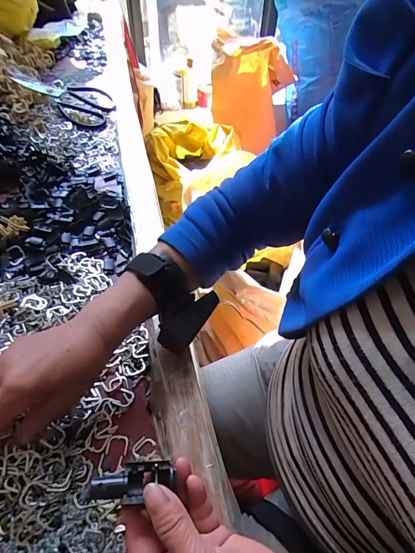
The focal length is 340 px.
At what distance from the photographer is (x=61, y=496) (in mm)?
263

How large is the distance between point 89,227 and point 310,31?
1.673 metres

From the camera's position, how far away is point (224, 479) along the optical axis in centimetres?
27.1

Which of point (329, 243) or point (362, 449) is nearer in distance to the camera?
point (362, 449)

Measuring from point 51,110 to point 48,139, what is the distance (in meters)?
0.102

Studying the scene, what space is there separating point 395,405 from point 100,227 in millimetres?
423

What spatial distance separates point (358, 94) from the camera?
19.4cm

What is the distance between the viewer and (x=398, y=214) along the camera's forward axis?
0.598ft

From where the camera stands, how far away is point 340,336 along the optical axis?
0.648 feet

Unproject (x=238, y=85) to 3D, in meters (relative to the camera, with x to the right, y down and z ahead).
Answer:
(0.131, -0.794, 1.465)

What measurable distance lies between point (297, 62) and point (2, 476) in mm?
1966

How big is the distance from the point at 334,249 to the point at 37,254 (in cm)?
38.1

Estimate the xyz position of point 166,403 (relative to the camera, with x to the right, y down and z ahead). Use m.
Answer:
(-0.038, 0.119, 0.312)

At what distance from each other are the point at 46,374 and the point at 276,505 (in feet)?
1.026

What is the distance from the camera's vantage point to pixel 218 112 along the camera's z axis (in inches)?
59.03

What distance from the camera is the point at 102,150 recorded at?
0.639 metres

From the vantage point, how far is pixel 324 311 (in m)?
0.206

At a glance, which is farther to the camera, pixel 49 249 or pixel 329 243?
pixel 49 249

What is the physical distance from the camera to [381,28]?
18.1cm

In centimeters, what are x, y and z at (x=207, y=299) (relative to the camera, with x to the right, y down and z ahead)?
(0.0, 2.3, 33.8)

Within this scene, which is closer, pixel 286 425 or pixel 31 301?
pixel 286 425

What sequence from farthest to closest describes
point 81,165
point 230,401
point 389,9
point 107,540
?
1. point 81,165
2. point 230,401
3. point 107,540
4. point 389,9

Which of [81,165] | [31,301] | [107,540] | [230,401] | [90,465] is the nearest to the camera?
[107,540]
